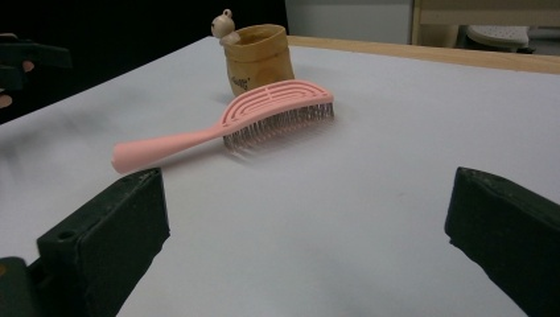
**For the log: distance between the cup at (258, 56) and the hairbrush at (237, 124)?
Options: 7 inches | 3 inches**
3 inches

**Which one is deeper in the image, the cup at (258, 56) or the surface at (256, 293)?
Options: the cup at (258, 56) | the surface at (256, 293)**
the cup at (258, 56)

**More than 7.8 inches between the camera and the hairbrush at (237, 124)?
Options: Yes | No**
Yes

**Taking 4.6 inches as the threshold, is the surface at (77, 245) beyond it from the camera?
Options: No | Yes**
No

**What's the z-distance of the surface at (558, 177) from the camera?
Options: 11 inches | 7 inches**
7 inches

